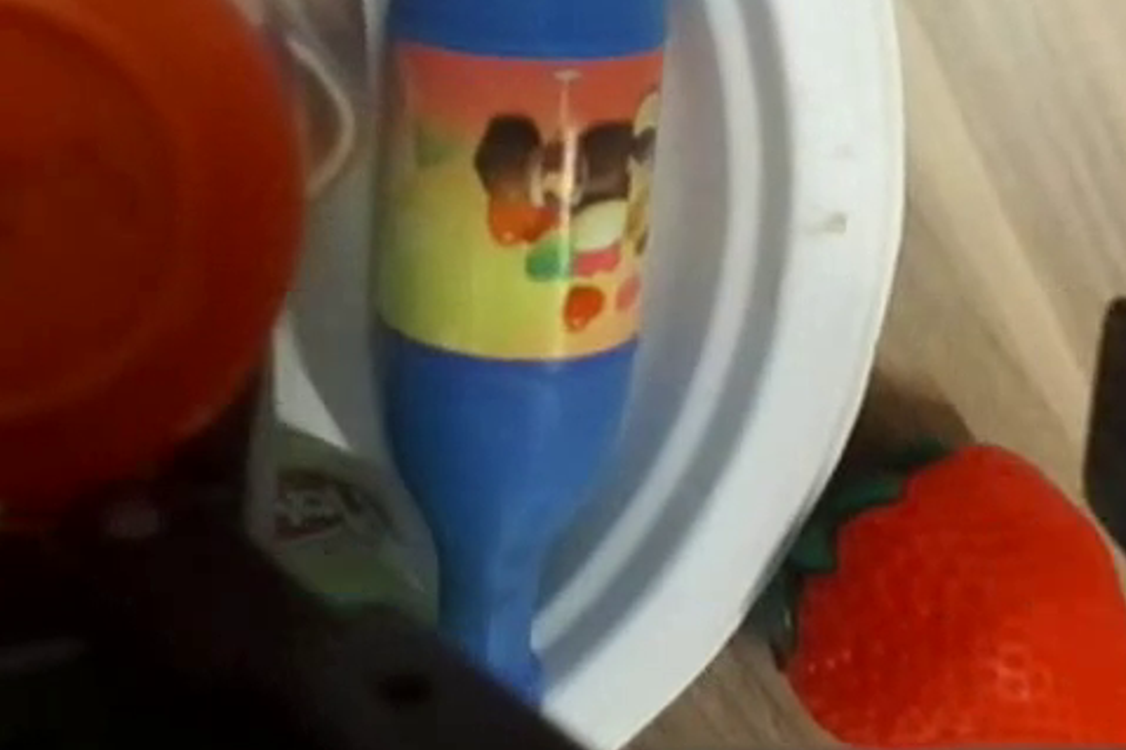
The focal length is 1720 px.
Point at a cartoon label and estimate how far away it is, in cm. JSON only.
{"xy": [513, 130], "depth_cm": 19.4}
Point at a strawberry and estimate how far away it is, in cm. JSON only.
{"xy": [941, 612], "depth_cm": 21.7}
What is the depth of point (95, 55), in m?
0.114
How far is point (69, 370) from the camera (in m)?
0.120
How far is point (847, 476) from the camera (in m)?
0.252
